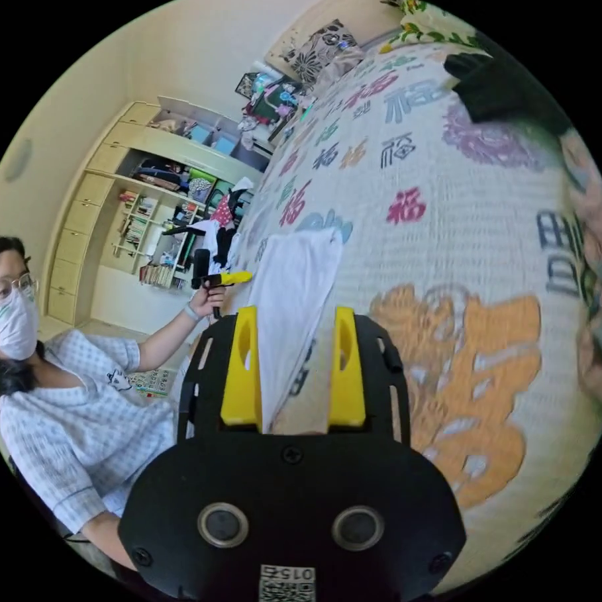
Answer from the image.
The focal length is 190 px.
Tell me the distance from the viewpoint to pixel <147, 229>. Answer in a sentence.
The camera sees pixel <147, 229> at a depth of 201.3 cm.
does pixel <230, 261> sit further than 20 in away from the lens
yes
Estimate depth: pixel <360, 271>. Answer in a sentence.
Pixel <360, 271> lies at roughly 19.5 cm from the camera.
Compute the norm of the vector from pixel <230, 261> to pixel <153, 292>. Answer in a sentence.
The estimated distance from pixel <153, 292> to pixel <230, 261> is 234.8 cm.
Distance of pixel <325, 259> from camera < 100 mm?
no
